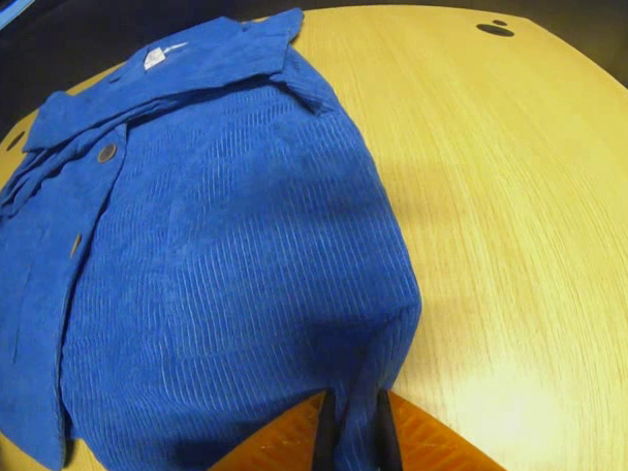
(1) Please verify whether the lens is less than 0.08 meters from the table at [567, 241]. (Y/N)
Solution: N
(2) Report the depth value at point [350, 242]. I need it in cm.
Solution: 17.0 centimeters
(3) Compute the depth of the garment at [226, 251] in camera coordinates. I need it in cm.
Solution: 17.6 centimeters
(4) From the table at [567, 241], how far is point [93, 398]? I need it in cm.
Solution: 30.3 centimeters
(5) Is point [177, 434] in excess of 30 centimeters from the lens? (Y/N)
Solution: N
